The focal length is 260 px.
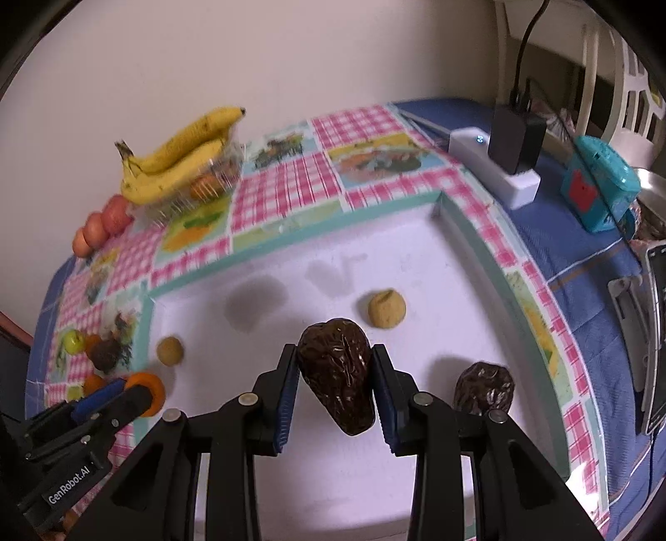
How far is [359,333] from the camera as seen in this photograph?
0.368 feet

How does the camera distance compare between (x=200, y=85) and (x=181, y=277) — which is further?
(x=200, y=85)

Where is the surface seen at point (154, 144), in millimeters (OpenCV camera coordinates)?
(-326, -261, 332)

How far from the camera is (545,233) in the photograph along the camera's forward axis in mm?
172

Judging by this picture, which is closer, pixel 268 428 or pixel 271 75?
pixel 268 428

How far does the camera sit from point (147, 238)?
30.7cm

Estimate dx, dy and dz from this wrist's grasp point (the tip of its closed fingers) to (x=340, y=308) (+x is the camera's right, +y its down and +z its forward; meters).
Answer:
(0.005, -0.020, 0.052)

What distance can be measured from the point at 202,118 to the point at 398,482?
423mm

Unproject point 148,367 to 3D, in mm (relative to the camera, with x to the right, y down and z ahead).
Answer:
(-165, 74, 179)

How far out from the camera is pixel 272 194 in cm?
26.5

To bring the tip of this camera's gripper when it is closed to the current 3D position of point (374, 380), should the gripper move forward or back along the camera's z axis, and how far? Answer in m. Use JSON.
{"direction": "back", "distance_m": 0.032}

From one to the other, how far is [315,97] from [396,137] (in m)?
0.17

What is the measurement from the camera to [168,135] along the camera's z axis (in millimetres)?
328

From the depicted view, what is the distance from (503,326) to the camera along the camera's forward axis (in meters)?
0.14

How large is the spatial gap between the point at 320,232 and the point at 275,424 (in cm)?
15.4

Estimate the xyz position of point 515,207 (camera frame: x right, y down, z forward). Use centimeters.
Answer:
(18.1, -7.7, 19.6)

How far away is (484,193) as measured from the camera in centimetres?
20.0

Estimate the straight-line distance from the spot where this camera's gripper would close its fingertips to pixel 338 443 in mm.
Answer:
61

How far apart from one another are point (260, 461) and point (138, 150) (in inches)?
20.76

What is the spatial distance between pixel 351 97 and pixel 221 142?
0.23 m

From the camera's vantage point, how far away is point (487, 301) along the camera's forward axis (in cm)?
15.5

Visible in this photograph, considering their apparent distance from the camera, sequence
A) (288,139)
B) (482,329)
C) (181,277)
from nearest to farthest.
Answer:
1. (482,329)
2. (181,277)
3. (288,139)

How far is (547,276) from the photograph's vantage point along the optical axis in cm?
15.4

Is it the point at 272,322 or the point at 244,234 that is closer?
the point at 272,322

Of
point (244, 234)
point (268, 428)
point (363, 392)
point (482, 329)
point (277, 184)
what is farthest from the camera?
point (277, 184)

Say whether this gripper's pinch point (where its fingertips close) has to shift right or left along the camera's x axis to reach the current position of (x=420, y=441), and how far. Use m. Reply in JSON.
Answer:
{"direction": "right", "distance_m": 0.025}

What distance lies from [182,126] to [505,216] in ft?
1.61
